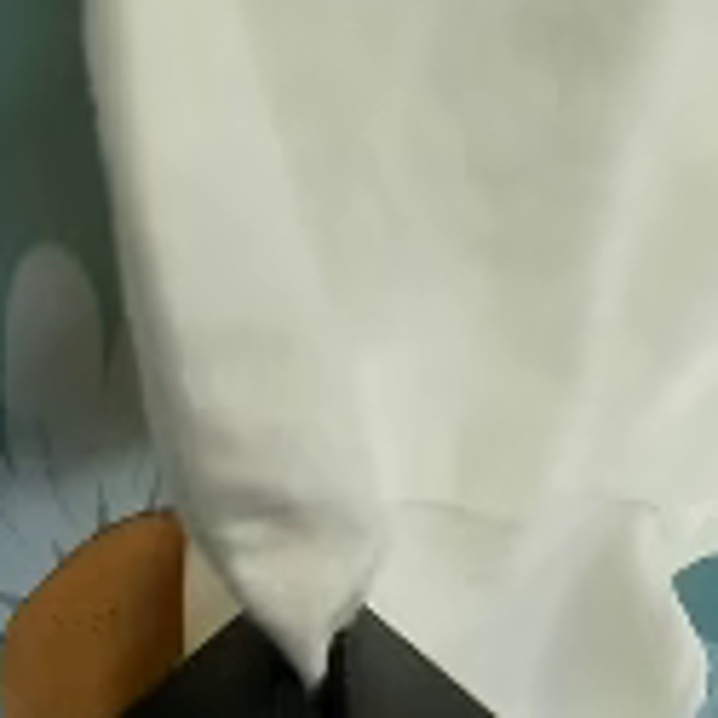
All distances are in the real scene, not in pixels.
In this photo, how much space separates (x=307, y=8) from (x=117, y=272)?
40mm

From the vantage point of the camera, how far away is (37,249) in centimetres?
15.3

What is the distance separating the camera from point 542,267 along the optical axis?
22.6 centimetres

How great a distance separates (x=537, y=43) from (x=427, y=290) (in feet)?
0.130

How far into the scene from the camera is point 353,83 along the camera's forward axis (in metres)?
0.183

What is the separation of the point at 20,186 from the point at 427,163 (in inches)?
2.75

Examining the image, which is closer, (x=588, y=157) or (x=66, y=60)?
(x=66, y=60)

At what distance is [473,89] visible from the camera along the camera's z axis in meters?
0.198

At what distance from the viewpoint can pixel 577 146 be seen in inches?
8.47

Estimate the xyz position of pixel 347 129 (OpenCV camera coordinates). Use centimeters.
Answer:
(-0.2, -3.1, 18.6)

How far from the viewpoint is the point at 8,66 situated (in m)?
0.140

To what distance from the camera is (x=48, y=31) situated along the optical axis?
0.142m

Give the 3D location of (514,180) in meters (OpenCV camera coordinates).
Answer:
(0.024, -0.027, 0.212)

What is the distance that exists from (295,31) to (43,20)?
3.9 centimetres

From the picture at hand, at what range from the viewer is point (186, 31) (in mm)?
155

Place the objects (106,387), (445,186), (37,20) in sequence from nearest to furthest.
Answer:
(37,20) < (106,387) < (445,186)

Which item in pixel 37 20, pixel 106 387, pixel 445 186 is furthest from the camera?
pixel 445 186

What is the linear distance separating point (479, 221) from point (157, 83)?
71 mm

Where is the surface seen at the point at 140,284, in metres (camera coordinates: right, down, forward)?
(-0.026, -0.009, 0.166)

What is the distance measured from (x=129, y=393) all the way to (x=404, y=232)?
0.051 meters

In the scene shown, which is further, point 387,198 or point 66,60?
point 387,198

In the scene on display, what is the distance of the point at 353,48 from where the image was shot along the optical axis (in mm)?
179
